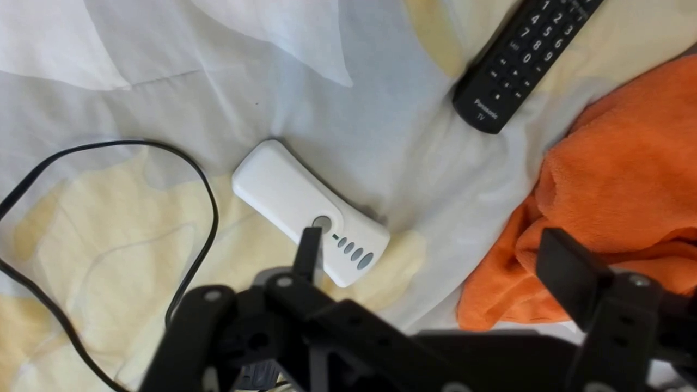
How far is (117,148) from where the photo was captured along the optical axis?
260mm

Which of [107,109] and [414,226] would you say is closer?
[107,109]

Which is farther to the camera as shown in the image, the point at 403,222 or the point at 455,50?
the point at 403,222

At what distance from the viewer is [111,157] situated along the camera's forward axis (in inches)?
10.28

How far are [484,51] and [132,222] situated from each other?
280 millimetres

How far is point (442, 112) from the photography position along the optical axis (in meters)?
0.307

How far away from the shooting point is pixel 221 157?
0.281m

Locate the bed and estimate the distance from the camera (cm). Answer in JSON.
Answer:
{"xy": [398, 136], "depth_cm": 30.1}

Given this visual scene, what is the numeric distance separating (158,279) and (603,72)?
0.387 meters

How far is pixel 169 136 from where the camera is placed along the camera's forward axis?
10.44 inches

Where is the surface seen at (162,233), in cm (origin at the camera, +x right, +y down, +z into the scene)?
(-13.9, 2.7, 29.4)

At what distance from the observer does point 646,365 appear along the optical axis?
0.076 metres

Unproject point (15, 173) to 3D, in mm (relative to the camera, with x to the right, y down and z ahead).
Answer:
(-208, -15, 248)

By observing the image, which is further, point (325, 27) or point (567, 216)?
point (567, 216)

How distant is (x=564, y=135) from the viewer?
1.086ft

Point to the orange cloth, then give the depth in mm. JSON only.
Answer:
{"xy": [626, 180], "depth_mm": 305}

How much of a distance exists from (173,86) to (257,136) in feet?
0.201

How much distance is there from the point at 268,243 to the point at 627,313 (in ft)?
0.840

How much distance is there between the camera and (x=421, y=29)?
26.9cm

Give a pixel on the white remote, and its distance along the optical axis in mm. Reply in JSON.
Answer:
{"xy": [286, 187], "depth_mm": 282}
